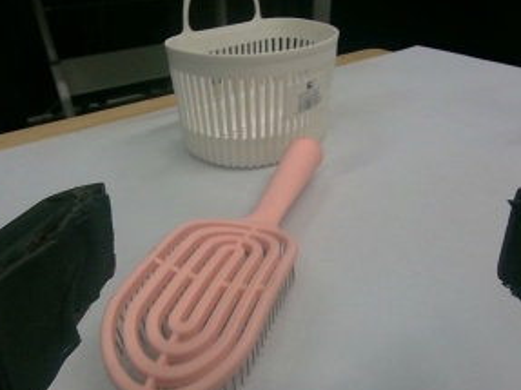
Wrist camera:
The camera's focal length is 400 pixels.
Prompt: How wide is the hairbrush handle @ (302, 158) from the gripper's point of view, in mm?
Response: 23 mm

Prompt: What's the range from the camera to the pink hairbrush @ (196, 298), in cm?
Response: 18.9 cm

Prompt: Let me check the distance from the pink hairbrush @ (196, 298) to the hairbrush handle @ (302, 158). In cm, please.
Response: 14.6 cm

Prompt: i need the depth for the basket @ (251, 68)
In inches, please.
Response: 11.6 in

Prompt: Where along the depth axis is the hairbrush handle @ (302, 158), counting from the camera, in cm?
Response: 30.0 cm

